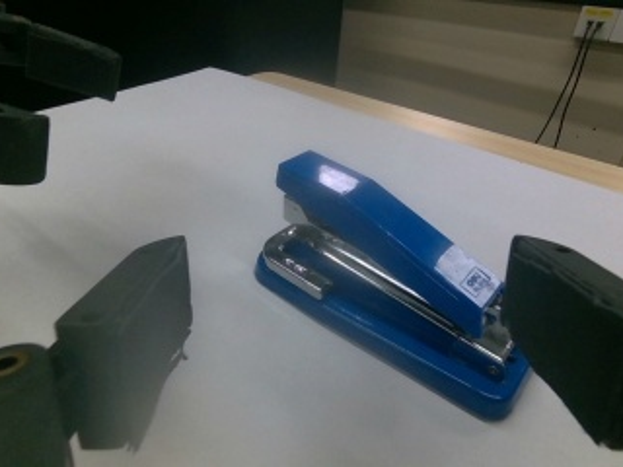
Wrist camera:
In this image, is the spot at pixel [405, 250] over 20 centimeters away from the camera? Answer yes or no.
no
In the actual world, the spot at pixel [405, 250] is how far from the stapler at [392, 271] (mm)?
About 12 millimeters, straight-line.
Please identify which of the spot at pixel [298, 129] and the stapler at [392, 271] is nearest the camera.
The stapler at [392, 271], it seems.
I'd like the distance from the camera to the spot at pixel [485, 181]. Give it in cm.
Close to 30.5 centimeters.
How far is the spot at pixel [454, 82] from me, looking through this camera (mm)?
Estimated at 1364 millimeters.
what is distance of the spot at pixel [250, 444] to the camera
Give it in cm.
About 15.0 centimeters.
